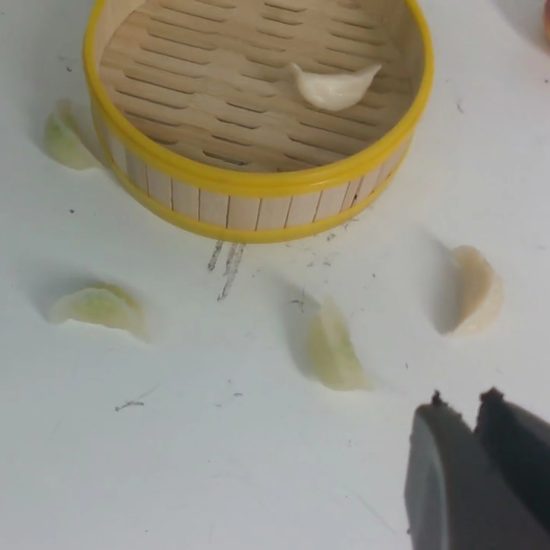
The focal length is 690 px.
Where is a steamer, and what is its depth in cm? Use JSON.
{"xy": [254, 183], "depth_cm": 39.5}
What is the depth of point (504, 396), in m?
0.403
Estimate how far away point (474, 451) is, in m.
0.093
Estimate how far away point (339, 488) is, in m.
0.380
